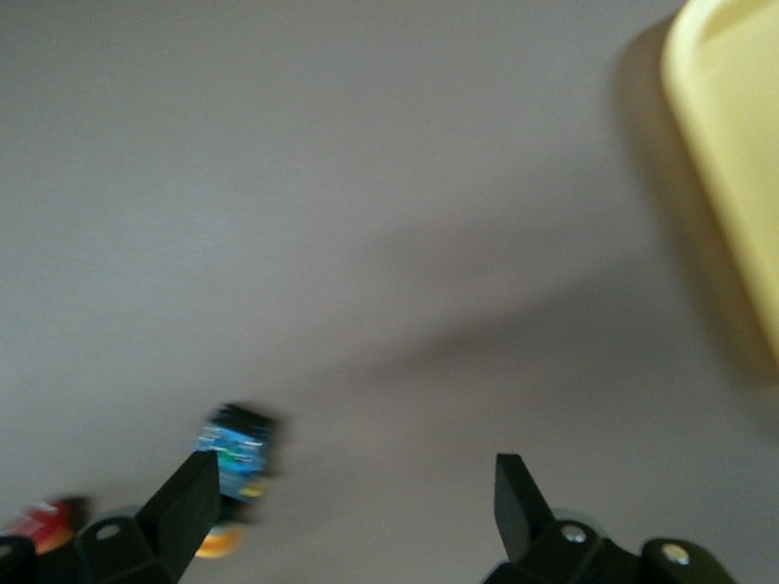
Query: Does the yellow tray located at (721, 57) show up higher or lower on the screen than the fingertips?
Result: higher
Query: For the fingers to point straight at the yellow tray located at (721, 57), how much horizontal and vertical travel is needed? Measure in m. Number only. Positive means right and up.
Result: 0.189, 0.176
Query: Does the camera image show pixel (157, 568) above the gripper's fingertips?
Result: no
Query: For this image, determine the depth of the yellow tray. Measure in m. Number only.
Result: 0.251
